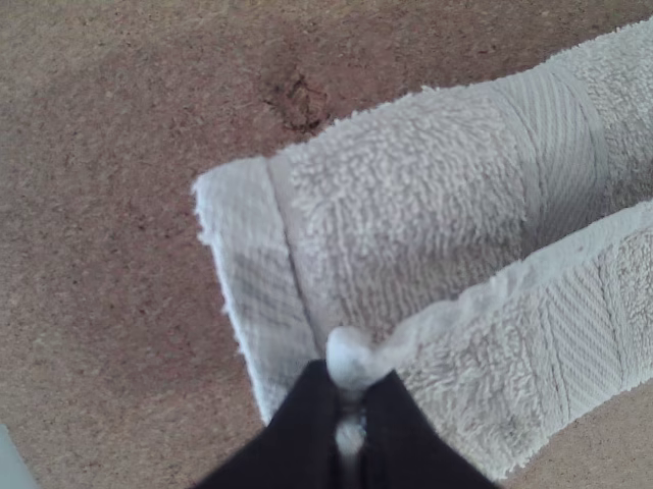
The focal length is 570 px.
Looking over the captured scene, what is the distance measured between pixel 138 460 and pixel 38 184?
0.082m

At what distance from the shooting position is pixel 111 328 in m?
0.134

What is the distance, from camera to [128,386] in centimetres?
13.7

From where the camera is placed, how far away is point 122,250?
132 mm

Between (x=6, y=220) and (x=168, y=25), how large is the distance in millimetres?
68

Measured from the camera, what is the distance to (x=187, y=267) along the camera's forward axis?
135mm

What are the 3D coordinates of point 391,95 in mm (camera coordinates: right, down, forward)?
(10, -40, 136)

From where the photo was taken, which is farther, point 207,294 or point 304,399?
point 207,294

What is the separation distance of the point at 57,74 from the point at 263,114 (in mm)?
59

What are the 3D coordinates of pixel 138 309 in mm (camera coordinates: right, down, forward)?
(-55, 14, 135)

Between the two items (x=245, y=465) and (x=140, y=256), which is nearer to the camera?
(x=245, y=465)

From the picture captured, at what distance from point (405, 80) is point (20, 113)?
0.340 ft

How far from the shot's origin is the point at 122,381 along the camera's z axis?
0.137 metres

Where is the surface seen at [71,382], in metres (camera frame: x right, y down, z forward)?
(-0.078, 0.036, 0.135)

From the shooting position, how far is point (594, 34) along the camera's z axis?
5.56 inches

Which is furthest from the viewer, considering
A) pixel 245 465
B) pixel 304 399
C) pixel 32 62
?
pixel 32 62

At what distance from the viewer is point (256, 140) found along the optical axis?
0.435ft

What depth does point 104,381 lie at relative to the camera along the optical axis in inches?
5.36

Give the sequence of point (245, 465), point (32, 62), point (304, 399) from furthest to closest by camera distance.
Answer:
point (32, 62), point (304, 399), point (245, 465)

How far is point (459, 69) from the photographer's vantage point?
0.451 feet

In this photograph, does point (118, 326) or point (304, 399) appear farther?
point (118, 326)

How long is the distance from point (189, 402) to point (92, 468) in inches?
1.65

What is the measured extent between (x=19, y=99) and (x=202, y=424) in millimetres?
103
